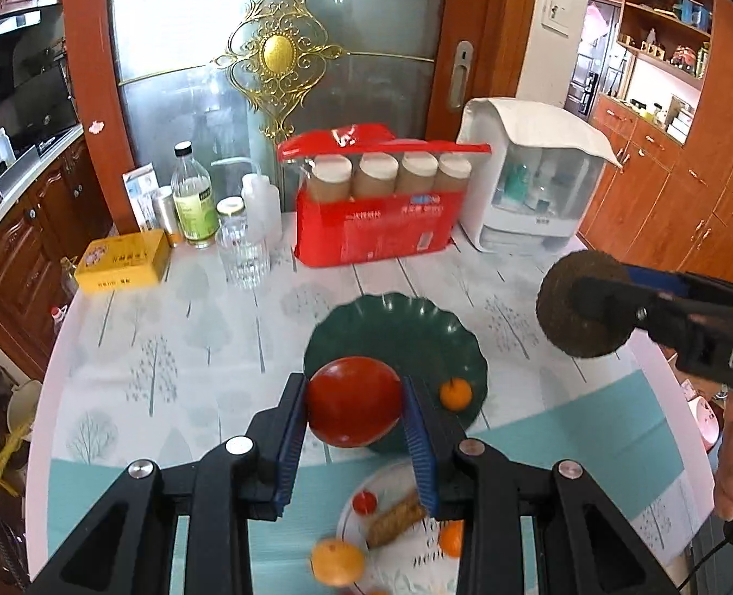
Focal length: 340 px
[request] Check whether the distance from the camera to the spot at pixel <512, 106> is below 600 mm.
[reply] Yes.
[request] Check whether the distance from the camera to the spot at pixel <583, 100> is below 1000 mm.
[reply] No.
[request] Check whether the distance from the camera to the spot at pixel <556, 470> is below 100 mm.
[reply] Yes.
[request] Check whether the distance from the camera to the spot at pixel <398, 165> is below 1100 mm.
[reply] Yes.
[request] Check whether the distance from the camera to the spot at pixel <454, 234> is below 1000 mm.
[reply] Yes.
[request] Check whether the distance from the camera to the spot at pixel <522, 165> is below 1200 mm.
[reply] Yes.
